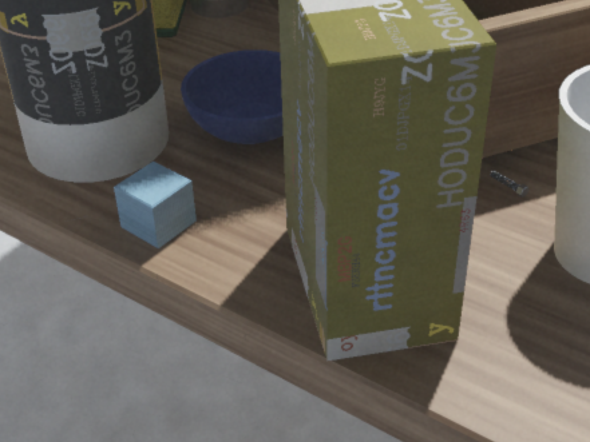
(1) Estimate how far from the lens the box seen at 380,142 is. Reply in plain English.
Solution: In camera coordinates, the box seen at 380,142 has a depth of 34.8 centimeters.
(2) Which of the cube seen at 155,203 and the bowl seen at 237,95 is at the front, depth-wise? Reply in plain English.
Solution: In the comparison between the cube seen at 155,203 and the bowl seen at 237,95, the closer to the camera is the cube.
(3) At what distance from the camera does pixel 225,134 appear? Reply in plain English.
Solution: From where the picture was taken, pixel 225,134 is about 53.1 centimeters away.
